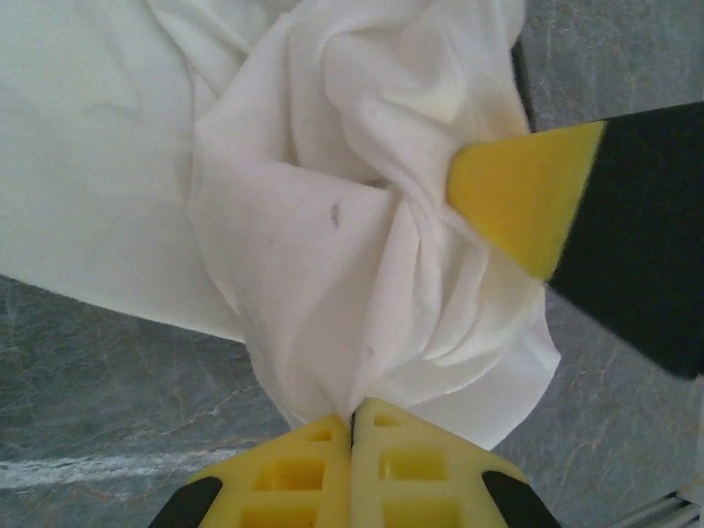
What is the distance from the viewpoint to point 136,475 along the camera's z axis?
0.152 m

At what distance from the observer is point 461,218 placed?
0.114m

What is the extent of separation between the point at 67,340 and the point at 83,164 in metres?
0.056

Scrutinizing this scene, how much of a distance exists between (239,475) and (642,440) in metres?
0.535

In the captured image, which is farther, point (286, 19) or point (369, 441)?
point (286, 19)

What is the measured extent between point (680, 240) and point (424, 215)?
0.052m

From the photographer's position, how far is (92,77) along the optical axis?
0.136 metres

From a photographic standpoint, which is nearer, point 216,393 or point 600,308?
point 600,308

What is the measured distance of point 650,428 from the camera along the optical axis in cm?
46.7

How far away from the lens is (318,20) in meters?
0.131

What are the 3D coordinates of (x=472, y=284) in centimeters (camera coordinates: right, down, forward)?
(3.5, 0.5, 11.9)

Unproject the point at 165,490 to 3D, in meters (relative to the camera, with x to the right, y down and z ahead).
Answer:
(-0.067, 0.083, 0.158)

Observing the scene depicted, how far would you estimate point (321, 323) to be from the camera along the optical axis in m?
0.100

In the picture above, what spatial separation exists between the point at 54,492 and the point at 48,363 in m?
0.042

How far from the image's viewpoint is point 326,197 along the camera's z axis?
0.352 feet

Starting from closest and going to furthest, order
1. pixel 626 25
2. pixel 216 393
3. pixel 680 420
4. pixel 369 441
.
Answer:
pixel 369 441 → pixel 216 393 → pixel 626 25 → pixel 680 420

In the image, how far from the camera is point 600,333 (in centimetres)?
37.4

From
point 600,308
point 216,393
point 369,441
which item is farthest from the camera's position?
point 216,393

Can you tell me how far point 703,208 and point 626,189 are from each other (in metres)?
0.013

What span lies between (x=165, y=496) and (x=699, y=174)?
7.28 inches

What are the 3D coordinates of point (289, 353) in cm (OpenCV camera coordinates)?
(-1.3, 2.1, 10.1)

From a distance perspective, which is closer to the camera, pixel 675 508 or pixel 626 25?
pixel 626 25

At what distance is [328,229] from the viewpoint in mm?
104
